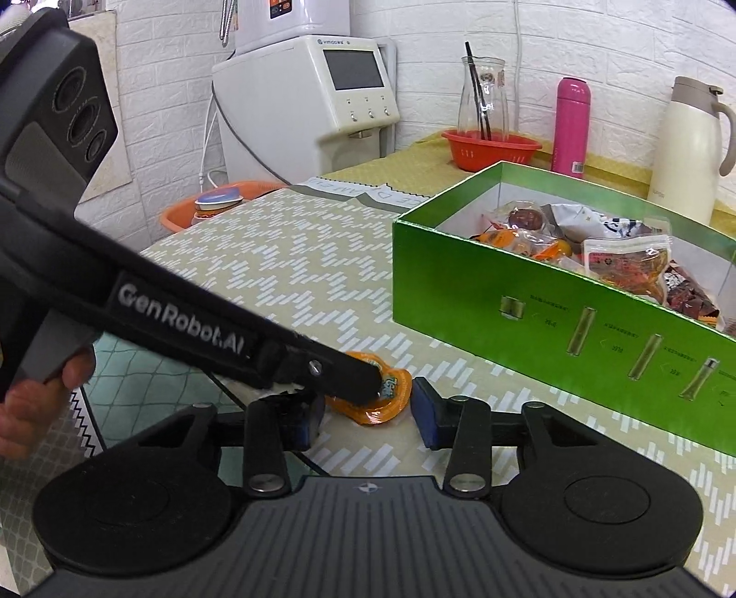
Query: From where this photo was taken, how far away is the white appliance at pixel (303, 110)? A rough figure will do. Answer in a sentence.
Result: I'd say 61 cm.
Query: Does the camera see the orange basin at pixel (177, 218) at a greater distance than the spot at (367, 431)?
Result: yes
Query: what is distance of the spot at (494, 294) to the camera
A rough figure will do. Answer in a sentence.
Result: Its depth is about 16 cm.
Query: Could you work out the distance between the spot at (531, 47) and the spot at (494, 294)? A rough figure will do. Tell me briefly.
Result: approx 63 cm
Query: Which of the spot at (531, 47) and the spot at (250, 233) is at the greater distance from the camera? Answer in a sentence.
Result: The spot at (531, 47) is farther.
